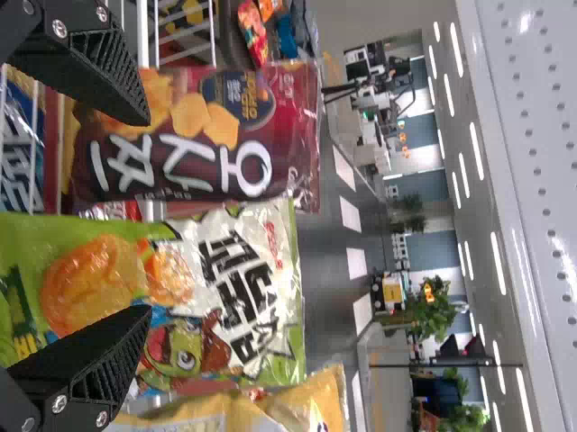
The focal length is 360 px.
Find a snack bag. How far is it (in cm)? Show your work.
Pixel: (217, 274)
Endpoints: (7, 307), (299, 292)
Apparent size = √((299 - 7)² + (307 - 292)²) = 292 px
Real size ≈ 21.0 cm
Distance = focal length · real size / apparent size = 360 · 21.0 / 292 = 25.9 cm
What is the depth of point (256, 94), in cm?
32.8
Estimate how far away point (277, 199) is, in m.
0.330
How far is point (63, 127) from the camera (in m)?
0.305
